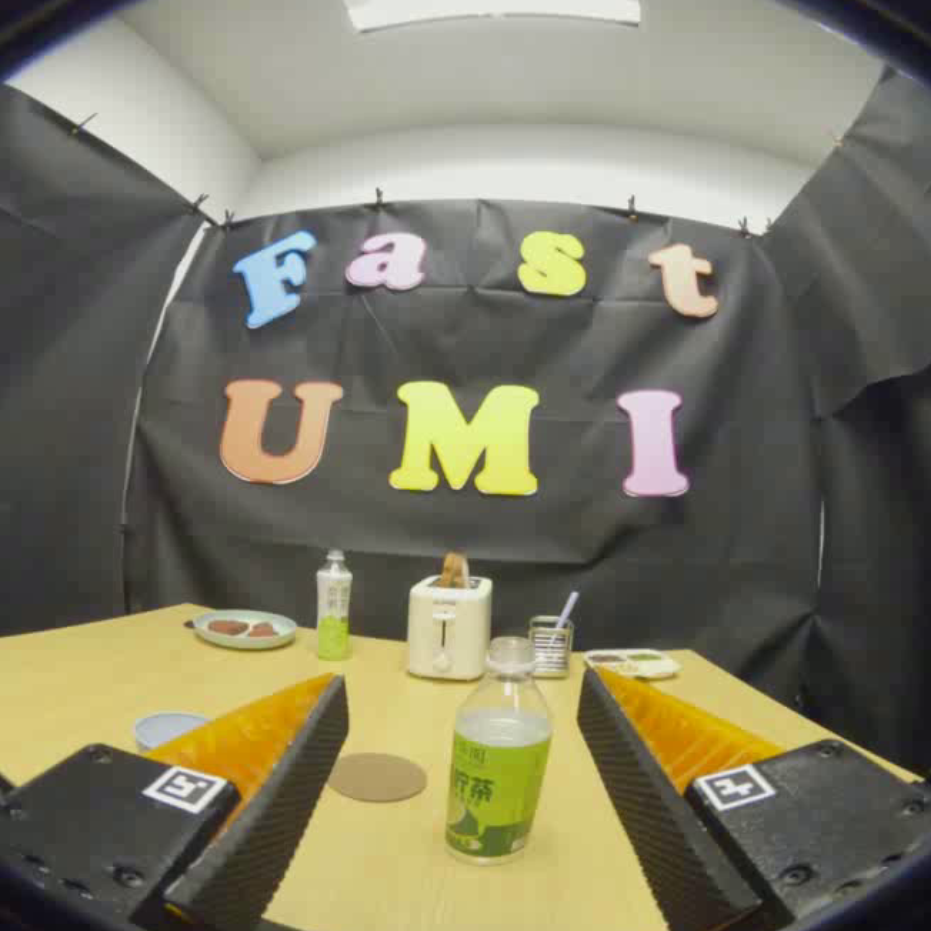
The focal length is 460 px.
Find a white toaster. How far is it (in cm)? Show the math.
Pixel: (451, 611)
Edge pixels: (407, 625), (490, 630)
Size in the image = sqrt((490 - 407)^2 + (630 - 625)^2) = 83 px
Real size: about 12.4 cm
Distance from the camera = focal length * real size / size in the image = 460 * 12.4 / 83 = 68.7 cm
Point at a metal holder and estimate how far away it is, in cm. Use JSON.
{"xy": [553, 637], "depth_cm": 69.2}
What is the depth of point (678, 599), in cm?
89.6
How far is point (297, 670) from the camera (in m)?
0.616
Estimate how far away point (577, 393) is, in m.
1.002
